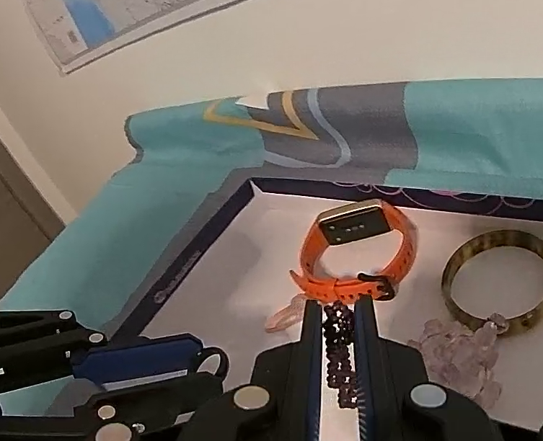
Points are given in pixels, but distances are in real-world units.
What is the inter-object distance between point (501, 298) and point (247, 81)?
318 mm

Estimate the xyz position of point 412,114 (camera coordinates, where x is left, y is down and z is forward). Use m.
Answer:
(-0.100, -0.076, 0.299)

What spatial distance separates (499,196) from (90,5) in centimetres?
53.0

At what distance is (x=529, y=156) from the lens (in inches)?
9.97

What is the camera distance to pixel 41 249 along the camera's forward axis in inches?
54.07

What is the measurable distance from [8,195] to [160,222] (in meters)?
1.150

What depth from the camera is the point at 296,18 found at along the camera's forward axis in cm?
32.9

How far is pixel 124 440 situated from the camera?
0.224 ft

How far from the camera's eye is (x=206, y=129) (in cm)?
47.6

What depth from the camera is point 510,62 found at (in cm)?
24.2

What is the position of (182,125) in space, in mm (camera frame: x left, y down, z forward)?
(106, -109, 503)

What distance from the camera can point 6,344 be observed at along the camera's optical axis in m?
0.182

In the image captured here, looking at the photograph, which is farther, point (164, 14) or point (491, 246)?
point (164, 14)

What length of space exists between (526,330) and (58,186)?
140.9 centimetres

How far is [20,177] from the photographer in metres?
1.291

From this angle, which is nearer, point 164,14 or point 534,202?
point 534,202

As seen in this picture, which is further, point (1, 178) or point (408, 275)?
point (1, 178)

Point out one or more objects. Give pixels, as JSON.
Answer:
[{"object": "mottled olive-brown bangle", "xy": [502, 286]}]
